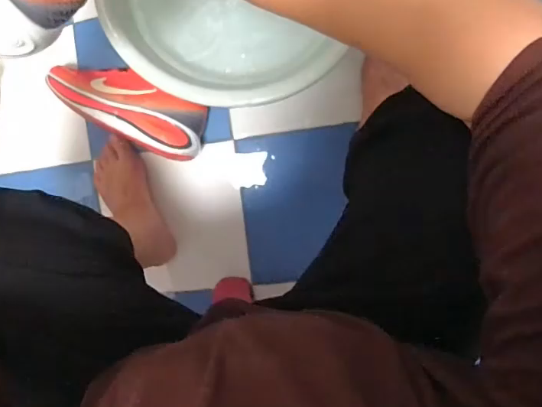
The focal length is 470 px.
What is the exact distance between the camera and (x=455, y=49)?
9.63 inches

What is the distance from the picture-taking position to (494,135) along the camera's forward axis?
233 mm

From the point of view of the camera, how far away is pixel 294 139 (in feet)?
2.399

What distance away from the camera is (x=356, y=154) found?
443 millimetres

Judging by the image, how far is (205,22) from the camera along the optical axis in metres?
0.710

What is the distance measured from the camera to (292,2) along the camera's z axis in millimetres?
273

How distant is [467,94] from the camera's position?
254 mm

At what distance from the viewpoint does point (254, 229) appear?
29.59 inches
